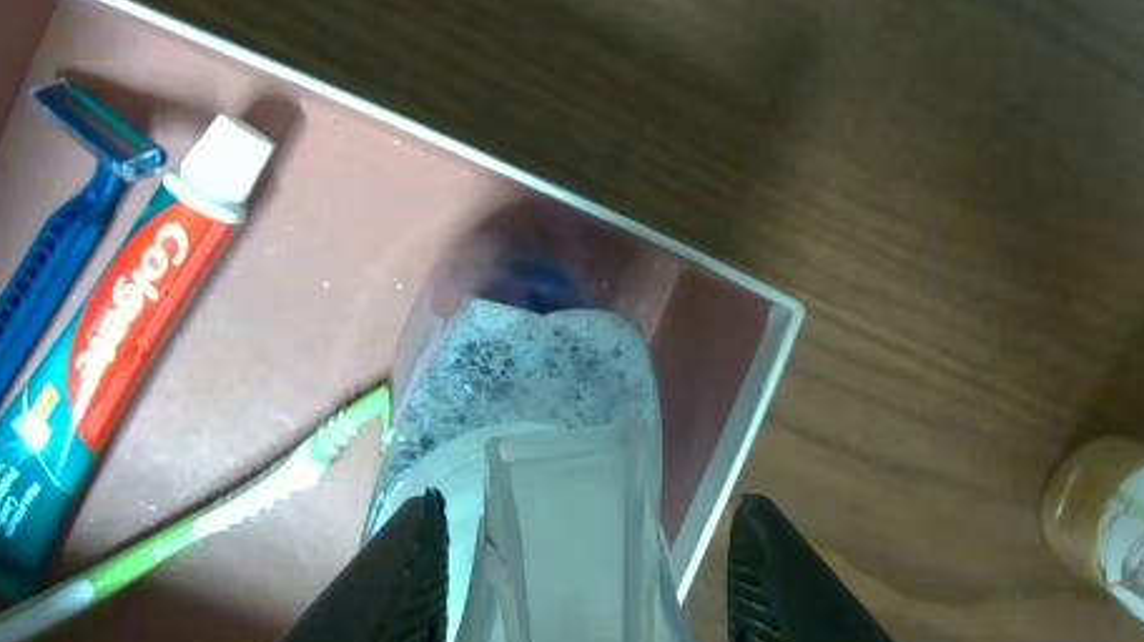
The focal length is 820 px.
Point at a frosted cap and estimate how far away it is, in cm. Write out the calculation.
Pixel: (224, 164)
Edges: (206, 193), (246, 127)
Apparent span = √((246 - 206)² + (193 - 127)²) = 77 px
True span ≈ 2.0 cm
Depth = focal length × true span / apparent span = 820 × 2.0 / 77 = 21.3 cm
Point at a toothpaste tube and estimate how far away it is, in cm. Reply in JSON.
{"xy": [1, 510], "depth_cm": 21.4}
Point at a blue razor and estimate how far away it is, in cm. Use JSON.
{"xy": [129, 154], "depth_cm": 20.0}
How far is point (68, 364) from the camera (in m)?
0.207
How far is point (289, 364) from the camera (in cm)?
23.0
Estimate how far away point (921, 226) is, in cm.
25.1
